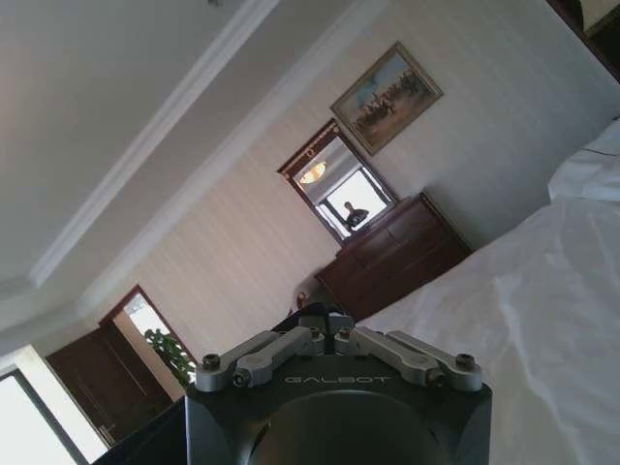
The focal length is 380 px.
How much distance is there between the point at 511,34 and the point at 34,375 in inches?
229.90

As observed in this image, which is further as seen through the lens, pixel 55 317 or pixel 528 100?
pixel 55 317

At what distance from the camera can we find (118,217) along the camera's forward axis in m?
3.637

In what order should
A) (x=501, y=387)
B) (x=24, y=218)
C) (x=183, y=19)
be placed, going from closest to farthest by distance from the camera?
(x=501, y=387)
(x=183, y=19)
(x=24, y=218)

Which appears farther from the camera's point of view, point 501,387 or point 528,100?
point 528,100

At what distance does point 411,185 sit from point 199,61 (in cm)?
202.5

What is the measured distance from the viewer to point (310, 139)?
354.4 cm

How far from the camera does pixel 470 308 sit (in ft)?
3.430

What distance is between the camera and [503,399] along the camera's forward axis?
25.17 inches

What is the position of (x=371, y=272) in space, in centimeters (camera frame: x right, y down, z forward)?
(55.5, 31.7, 319.9)

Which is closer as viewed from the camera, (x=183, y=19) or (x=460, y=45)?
(x=183, y=19)

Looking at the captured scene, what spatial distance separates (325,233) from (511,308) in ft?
9.548

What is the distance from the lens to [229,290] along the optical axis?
4.224 m

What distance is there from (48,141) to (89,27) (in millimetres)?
843

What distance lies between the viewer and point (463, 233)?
11.003 feet

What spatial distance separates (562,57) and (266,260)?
310.2 cm

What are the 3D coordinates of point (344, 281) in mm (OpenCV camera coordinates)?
(335, 401, 3284)

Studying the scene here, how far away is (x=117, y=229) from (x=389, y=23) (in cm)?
322.1

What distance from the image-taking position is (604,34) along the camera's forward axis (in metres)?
2.663

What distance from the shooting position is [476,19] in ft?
9.957

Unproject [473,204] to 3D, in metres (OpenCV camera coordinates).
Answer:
(1.457, -0.262, 3.289)

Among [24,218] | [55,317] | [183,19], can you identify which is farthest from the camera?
[55,317]

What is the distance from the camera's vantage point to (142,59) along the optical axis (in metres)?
2.330
